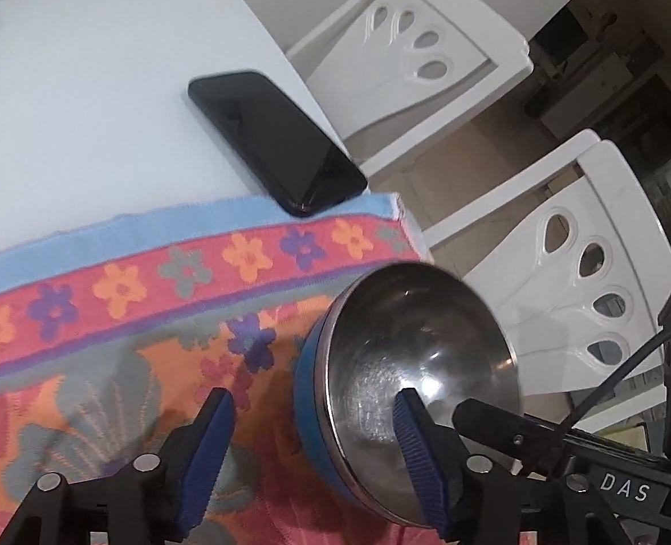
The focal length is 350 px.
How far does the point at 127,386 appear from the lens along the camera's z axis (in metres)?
0.134

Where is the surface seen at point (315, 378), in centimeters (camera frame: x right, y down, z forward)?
(-0.7, 3.6, 11.6)

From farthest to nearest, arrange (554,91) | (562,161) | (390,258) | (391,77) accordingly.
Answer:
(554,91) > (391,77) > (562,161) > (390,258)

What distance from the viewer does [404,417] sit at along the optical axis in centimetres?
10.4

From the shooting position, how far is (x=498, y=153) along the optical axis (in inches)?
100.31

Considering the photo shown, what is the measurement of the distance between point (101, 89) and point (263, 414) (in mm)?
277

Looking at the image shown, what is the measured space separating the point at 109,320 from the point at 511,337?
46.6cm

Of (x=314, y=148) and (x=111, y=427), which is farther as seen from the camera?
(x=314, y=148)

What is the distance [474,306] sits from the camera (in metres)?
0.174

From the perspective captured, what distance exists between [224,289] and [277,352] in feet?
0.143

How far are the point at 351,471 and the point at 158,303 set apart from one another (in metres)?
0.121

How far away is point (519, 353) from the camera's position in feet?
1.410

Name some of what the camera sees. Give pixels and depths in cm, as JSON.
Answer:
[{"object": "black phone", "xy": [276, 142], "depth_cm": 24.2}, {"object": "steel bowl", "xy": [407, 370], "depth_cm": 16.9}]

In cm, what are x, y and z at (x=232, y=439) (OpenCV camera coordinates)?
(-4.8, 7.8, 14.5)

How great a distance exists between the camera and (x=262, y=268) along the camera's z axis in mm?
195

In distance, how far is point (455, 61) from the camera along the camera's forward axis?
0.426 meters

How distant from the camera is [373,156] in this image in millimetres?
505

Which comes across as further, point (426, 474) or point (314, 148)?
point (314, 148)
